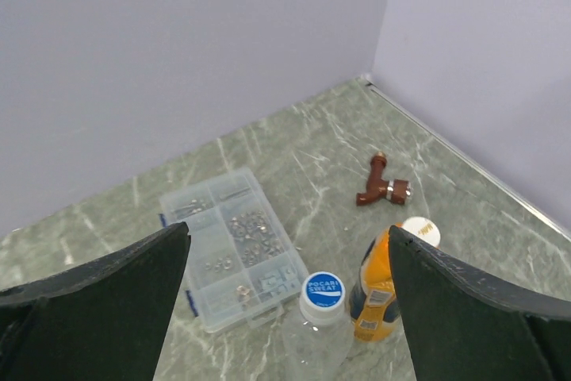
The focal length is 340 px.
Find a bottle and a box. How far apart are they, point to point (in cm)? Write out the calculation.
Bottle: at (318, 329), depth ~ 24.4 cm
Box: at (245, 267), depth ~ 42.6 cm
Difference across the image ~ 8.2 cm
Depth difference = 42.6 - 24.4 = 18.2 cm
Total distance = sqrt(difference across the image**2 + depth difference**2) = sqrt(8.2**2 + 18.2**2) = 20.0 cm
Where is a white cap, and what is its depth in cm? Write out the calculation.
Pixel: (323, 290)
Edge pixels: (322, 271), (322, 325)
Span in pixels = 325 - 271 = 54 px
Actual span ~ 3.6 cm
Depth = focal length * actual span / span in pixels = 340 * 3.6 / 54 = 22.7 cm
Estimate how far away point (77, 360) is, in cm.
7.6
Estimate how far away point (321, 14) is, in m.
0.570
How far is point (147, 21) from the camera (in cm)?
41.2
